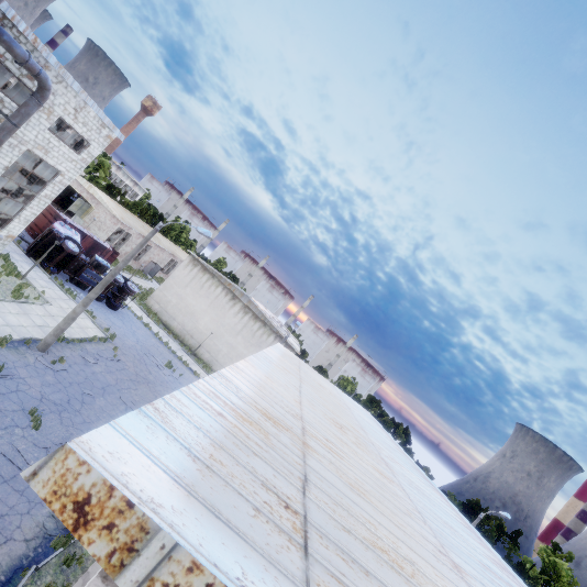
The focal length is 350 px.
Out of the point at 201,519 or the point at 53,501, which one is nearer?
the point at 53,501

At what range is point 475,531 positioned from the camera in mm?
8797

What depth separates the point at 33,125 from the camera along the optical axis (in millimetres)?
18106

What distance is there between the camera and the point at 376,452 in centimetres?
921

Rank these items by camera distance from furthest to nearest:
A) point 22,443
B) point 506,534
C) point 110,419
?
point 506,534 → point 110,419 → point 22,443

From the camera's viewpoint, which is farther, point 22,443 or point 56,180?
point 56,180

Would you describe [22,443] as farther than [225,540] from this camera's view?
Yes

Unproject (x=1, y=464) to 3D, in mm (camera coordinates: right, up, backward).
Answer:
(-9423, -5490, -11050)

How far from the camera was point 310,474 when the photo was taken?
411 cm

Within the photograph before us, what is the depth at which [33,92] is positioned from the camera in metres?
16.1

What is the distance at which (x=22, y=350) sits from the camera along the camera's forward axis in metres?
16.5

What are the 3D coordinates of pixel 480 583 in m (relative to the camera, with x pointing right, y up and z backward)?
(2.57, -4.00, -5.01)

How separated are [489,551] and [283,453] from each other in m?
6.69

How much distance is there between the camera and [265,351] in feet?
41.2

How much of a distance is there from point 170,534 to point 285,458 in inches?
92.1

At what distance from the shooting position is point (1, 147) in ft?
57.7

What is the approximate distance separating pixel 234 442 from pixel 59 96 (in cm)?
2237

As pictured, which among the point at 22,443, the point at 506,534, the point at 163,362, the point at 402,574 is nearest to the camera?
the point at 402,574

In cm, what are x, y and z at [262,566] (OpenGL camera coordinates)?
(-19, -159, -207)

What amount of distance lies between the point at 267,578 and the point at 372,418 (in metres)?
18.5

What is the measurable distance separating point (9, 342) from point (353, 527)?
18866 millimetres

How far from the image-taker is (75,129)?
20.2 meters

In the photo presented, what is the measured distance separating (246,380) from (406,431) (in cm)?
5702
